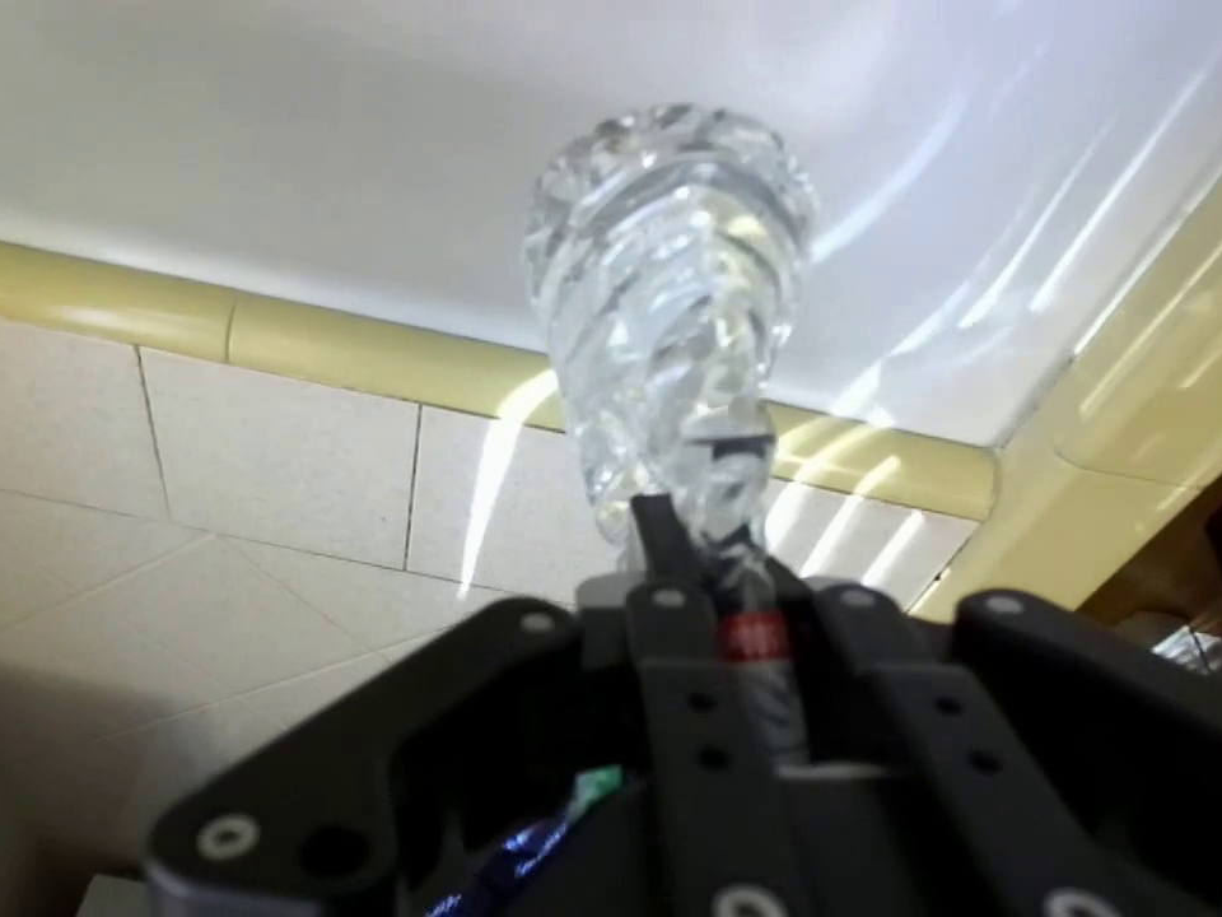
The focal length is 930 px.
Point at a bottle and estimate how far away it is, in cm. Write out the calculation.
Pixel: (671, 218)
Edge pixels: (617, 544), (690, 105)
Apparent span = √((690 − 617)² + (544 − 105)²) = 445 px
Physical span ≈ 8.3 cm
Depth = focal length × physical span ÷ apparent span = 930 × 8.3 ÷ 445 = 17.3 cm
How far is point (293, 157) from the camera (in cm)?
39.1
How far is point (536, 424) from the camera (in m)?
0.352
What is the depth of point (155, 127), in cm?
38.4
